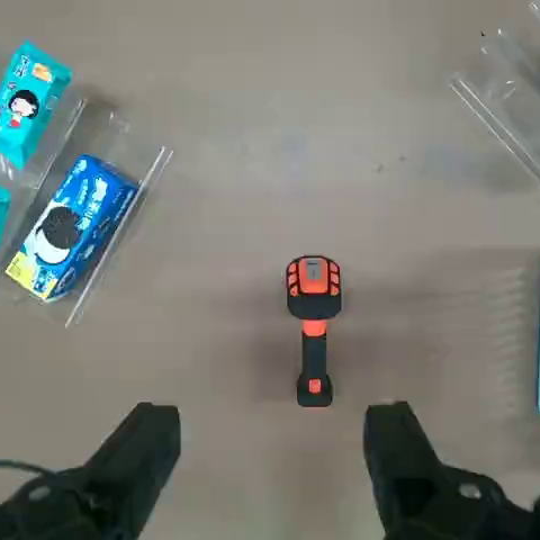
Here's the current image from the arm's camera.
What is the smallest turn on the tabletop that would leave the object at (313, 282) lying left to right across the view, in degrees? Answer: 89
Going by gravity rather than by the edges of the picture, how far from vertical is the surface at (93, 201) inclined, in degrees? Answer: 89
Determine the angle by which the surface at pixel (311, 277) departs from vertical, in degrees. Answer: 30
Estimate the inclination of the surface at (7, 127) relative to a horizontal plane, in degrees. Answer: 5
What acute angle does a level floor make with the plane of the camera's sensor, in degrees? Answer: 9
